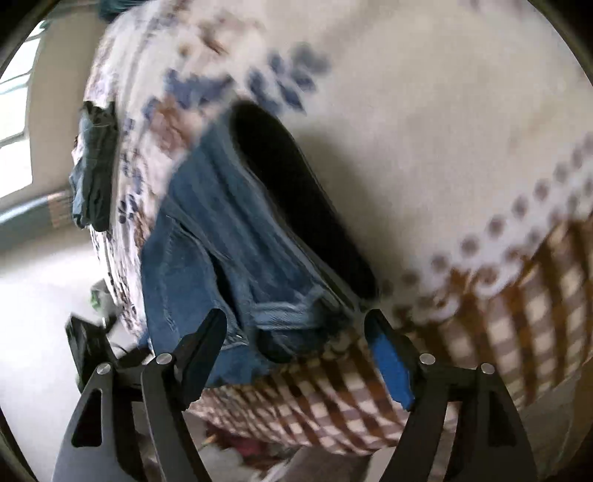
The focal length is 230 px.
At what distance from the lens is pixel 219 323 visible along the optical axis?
10.4 cm

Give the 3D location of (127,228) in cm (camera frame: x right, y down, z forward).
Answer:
(-34.6, -4.9, 36.7)

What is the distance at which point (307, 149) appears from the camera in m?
0.129

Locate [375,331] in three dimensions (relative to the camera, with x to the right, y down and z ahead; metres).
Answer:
(0.037, 0.038, 0.100)

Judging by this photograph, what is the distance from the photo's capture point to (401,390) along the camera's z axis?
6.7 cm

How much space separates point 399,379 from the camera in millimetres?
70

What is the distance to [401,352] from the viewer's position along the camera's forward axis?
0.255ft

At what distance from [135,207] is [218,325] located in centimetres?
34.2

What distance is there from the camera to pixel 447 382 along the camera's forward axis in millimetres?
56

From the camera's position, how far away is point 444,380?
57 mm

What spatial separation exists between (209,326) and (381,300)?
0.325ft

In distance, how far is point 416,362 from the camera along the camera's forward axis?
2.74 inches

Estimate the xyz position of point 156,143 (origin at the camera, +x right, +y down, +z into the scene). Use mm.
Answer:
(-189, -146, 236)

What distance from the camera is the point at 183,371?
67 millimetres
